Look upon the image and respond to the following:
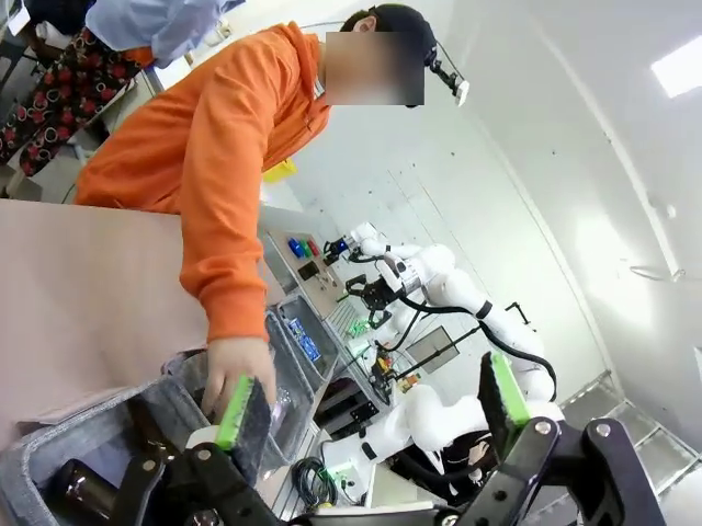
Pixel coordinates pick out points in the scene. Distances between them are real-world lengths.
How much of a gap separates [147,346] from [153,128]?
1.492ft

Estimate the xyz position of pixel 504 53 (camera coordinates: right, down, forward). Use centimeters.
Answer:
(100.9, -142.9, 223.0)

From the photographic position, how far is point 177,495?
82 mm

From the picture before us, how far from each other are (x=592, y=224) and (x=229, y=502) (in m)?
2.854

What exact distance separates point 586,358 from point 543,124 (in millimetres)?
2146

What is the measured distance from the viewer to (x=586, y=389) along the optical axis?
3144mm

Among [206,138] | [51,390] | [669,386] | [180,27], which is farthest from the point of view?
[669,386]

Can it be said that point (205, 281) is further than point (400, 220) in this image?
No

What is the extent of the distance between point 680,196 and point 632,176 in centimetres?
31.5

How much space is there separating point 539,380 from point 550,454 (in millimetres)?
1041

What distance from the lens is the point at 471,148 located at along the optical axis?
3.172 m

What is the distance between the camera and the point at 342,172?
3361 mm

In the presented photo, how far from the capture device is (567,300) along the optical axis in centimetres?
311.7

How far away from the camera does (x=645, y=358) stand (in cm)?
234.1

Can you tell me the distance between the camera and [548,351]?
318.3cm

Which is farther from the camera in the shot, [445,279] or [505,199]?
[505,199]

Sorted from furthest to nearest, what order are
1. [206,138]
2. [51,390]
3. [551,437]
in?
1. [206,138]
2. [51,390]
3. [551,437]

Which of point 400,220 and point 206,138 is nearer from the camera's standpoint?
point 206,138

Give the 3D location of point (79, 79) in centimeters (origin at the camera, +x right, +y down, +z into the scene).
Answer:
(-94.7, -66.1, 104.0)

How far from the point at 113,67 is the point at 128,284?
0.993 metres

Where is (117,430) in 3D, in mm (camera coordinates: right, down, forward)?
(-281, 194, 393)

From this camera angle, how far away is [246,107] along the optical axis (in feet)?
1.759

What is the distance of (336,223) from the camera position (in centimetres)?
340.2
